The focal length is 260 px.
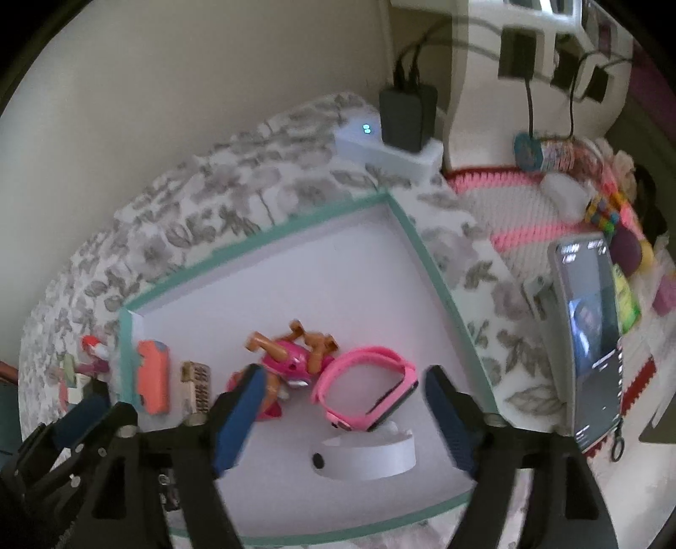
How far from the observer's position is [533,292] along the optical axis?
180 mm

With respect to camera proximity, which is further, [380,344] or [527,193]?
[527,193]

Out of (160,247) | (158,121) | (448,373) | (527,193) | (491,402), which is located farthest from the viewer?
(158,121)

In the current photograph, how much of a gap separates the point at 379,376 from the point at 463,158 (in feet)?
0.81

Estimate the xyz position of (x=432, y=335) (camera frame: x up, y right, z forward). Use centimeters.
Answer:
(-2.7, 6.5, 17.9)

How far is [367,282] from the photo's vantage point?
0.20 m

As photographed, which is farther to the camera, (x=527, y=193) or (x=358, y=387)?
(x=527, y=193)

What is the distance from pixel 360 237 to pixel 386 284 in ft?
0.16

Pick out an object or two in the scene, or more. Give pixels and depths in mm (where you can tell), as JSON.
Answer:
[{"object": "white power strip", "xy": [388, 160], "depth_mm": 236}, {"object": "white stand", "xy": [367, 457], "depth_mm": 115}, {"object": "pink watch", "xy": [359, 357], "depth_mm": 170}, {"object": "phone", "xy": [592, 333]}, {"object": "crochet mat", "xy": [527, 202], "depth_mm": 228}]

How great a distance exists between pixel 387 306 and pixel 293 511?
0.17 m

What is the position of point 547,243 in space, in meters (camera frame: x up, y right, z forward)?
(0.058, 0.215, 0.207)

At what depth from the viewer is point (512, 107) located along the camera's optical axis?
0.586 ft

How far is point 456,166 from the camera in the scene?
242 mm

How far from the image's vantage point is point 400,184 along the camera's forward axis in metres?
0.24

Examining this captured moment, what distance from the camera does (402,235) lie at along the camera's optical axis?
0.21m

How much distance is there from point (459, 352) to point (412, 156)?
18.4 cm

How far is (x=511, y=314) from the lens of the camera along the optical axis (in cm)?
17.5

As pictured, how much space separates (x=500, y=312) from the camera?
0.18 metres
